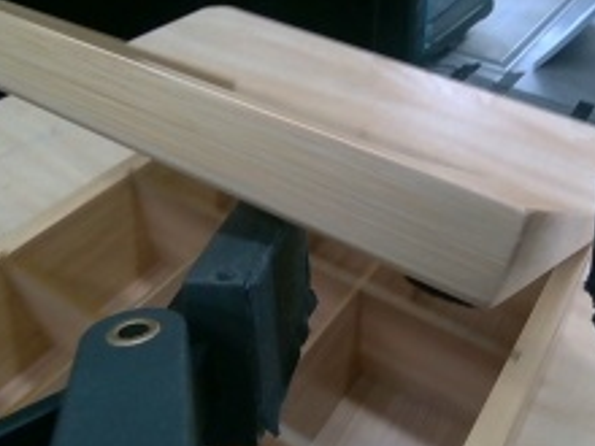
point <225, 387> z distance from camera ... 77mm.
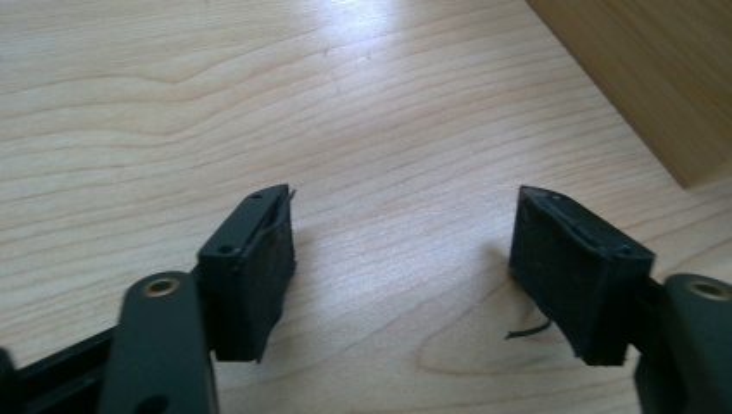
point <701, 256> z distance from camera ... 106mm.
